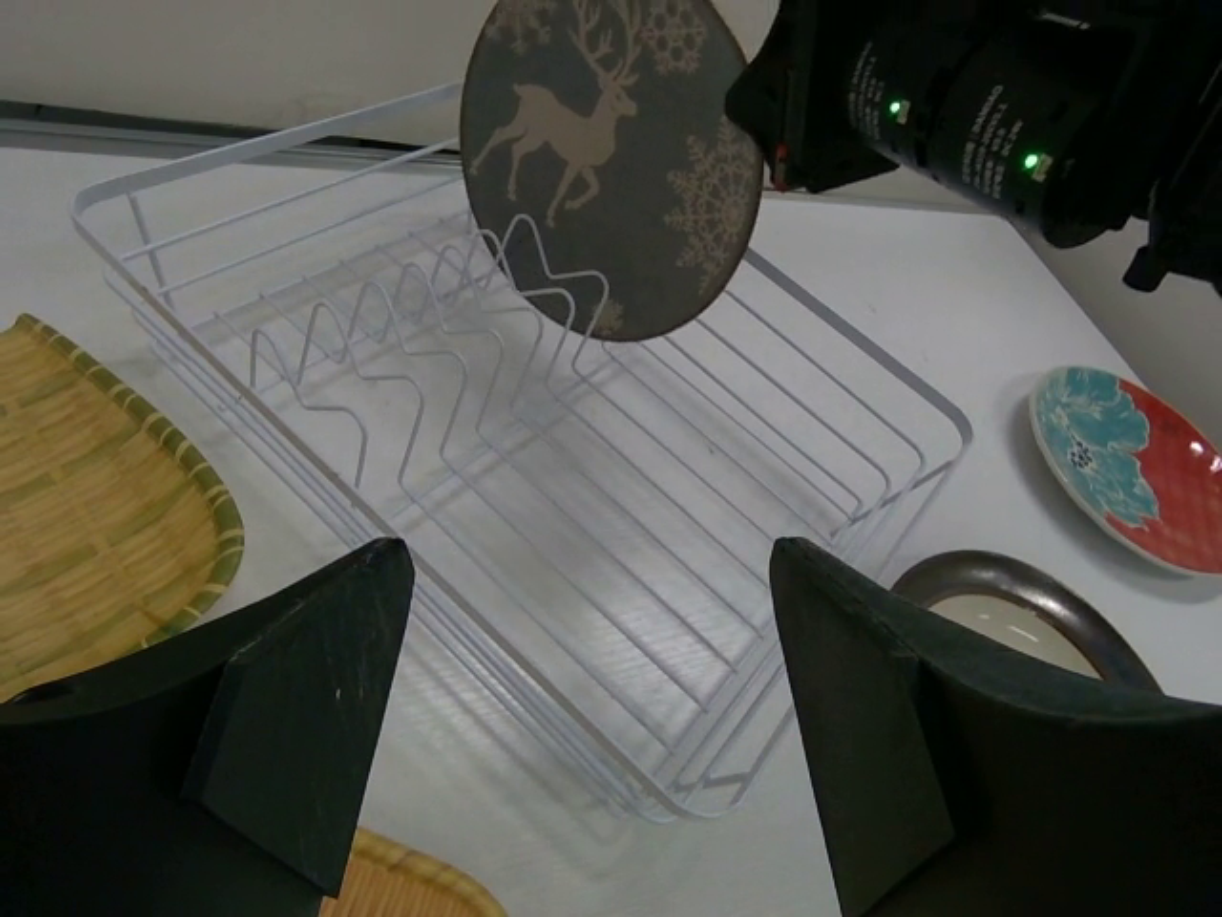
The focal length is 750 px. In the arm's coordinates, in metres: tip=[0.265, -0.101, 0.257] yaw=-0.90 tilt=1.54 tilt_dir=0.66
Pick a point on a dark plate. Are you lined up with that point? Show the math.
Dark plate: at (596, 96)
Spot straight below the gripper: (450, 827)
Error right in the image ≈ 0.017 m
Error up in the image ≈ 0.334 m
Image right, in the arm's axes = (cos(yaw), sin(yaw)) = (cos(-0.90), sin(-0.90)) = (0.622, -0.783)
Image up, in the arm's axes = (-sin(yaw), cos(yaw)) = (0.783, 0.622)
Move = error right · image right + error up · image up = 0.017 · (0.622, -0.783) + 0.334 · (0.783, 0.622) = (0.272, 0.194) m
Goal = tip + move = (0.265, -0.101) + (0.272, 0.194) = (0.537, 0.093) m
Distance to move = √(0.272² + 0.194²) = 0.334 m
Lined up (within 0.02 m)? 0.334 ≥ 0.02, so no
